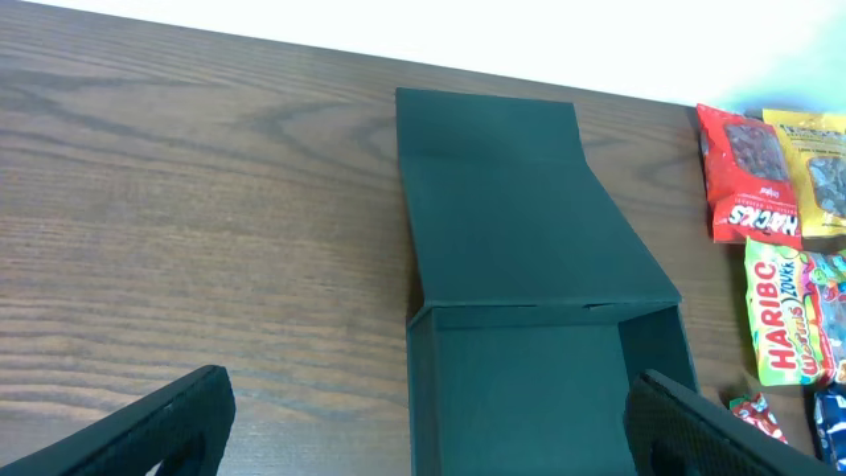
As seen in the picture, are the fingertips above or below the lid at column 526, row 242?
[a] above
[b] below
b
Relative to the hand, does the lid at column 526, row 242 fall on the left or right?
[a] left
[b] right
b
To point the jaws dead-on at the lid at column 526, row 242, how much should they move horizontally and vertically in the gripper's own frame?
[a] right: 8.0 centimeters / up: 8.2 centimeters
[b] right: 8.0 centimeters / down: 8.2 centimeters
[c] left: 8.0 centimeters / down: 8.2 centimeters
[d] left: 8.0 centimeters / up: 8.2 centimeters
b
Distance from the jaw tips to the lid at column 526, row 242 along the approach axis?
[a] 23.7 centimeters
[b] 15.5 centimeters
a
